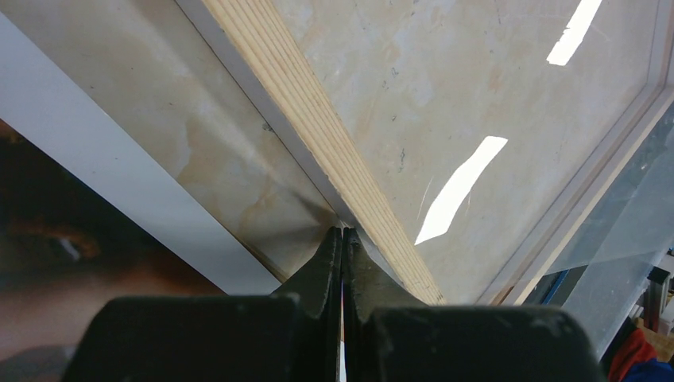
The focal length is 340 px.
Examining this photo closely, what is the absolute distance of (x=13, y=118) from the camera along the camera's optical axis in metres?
0.076

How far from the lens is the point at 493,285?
0.877ft

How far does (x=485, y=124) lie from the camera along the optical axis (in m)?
0.192

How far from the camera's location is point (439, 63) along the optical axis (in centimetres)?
15.5

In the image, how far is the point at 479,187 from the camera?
21.2cm

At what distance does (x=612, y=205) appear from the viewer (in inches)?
14.65

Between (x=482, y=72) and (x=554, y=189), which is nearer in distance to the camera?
(x=482, y=72)

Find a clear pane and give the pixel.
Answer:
(493,95)

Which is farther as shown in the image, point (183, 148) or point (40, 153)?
point (183, 148)

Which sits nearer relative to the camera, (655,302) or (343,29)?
(343,29)

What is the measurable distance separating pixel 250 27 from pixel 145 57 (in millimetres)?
30

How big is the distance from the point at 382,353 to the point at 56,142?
0.092 m

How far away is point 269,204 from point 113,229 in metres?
0.050

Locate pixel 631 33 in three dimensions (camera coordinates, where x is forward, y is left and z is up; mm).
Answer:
(263, -224, 122)

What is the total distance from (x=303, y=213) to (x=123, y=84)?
0.075m

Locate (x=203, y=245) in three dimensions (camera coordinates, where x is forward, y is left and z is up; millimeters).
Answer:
(113, 46, -18)

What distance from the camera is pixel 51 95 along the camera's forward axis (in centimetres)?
7.8

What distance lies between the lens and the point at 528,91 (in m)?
0.207
